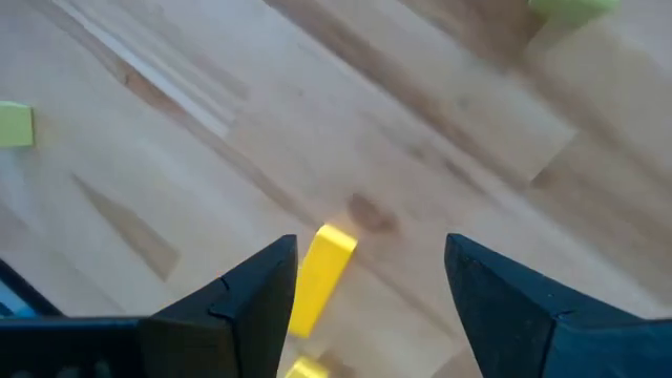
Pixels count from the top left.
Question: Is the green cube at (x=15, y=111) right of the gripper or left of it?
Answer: Left

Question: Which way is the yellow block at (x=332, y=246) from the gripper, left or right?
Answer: Left

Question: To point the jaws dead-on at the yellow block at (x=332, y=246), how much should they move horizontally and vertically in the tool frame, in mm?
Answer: Left: 17 mm, then down: 50 mm

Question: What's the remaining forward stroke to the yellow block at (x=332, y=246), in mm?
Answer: About 88 mm

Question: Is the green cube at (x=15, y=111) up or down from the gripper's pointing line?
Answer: Up

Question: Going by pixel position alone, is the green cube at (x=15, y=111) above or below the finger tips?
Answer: Above

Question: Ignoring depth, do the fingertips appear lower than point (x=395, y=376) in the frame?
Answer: No

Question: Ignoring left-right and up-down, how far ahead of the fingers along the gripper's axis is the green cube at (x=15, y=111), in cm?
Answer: About 16.4 cm

